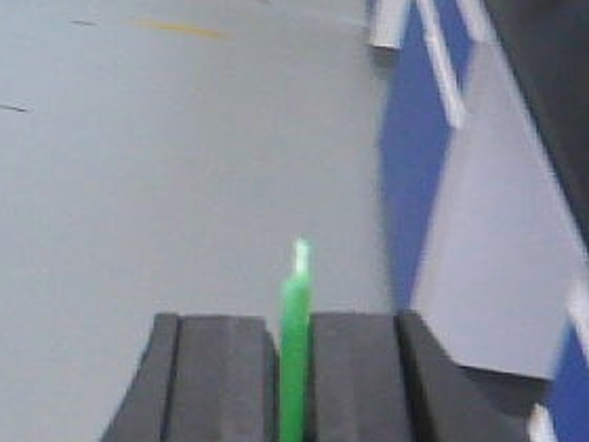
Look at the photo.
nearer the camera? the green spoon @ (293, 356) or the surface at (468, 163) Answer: The green spoon @ (293, 356).
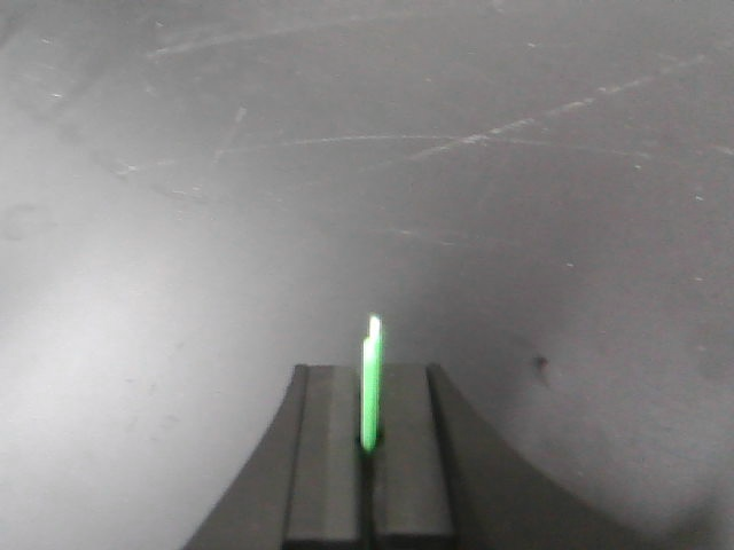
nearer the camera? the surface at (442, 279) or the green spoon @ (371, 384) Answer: The green spoon @ (371, 384).
